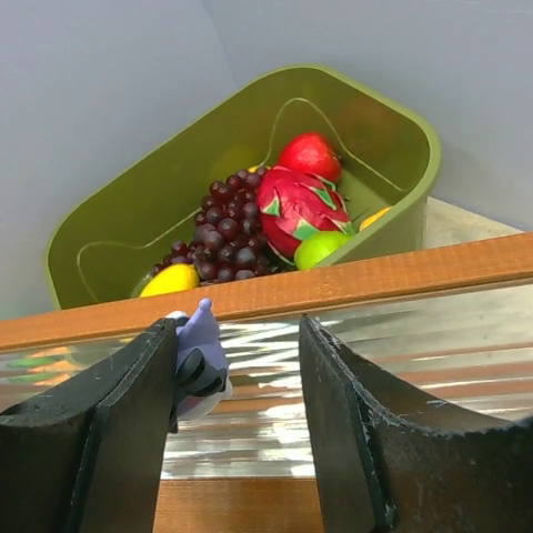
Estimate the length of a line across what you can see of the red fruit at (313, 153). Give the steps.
Actual size ≈ 6.7 cm
Endpoints: (286, 145), (339, 162)
Size in pixels = sqrt((339 - 286)^2 + (162 - 145)^2) = 56 px
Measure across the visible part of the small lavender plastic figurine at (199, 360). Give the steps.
Actual size ≈ 3.6 cm
Endpoints: (198, 308), (202, 416)
Size in pixels = sqrt((202 - 198)^2 + (416 - 308)^2) = 108 px
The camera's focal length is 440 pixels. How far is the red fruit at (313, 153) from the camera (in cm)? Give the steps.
Depth = focal length * actual size / size in pixels = 440 * 6.7 / 56 = 52.6 cm
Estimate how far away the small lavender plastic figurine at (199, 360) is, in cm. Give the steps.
Depth = focal length * actual size / size in pixels = 440 * 3.6 / 108 = 14.7 cm
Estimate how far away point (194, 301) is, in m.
0.205
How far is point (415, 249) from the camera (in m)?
0.426
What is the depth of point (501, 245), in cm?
16.6
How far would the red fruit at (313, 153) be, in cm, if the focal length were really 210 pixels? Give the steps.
Depth = focal length * actual size / size in pixels = 210 * 6.7 / 56 = 25.1 cm
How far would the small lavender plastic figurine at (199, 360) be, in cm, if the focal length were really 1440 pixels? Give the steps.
Depth = focal length * actual size / size in pixels = 1440 * 3.6 / 108 = 48.0 cm
